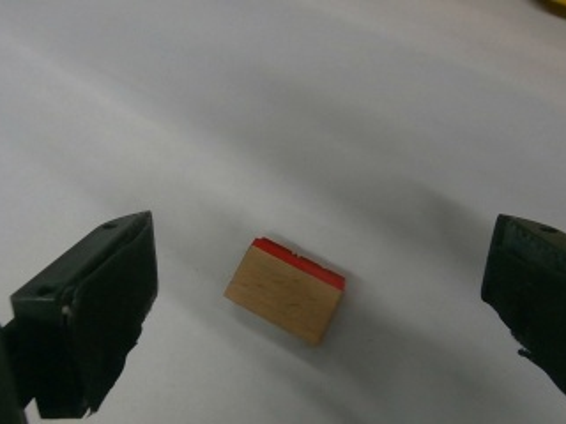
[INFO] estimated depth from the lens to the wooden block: 13.0 centimetres
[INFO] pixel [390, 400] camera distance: 13.0 centimetres
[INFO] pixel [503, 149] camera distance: 15.2 centimetres
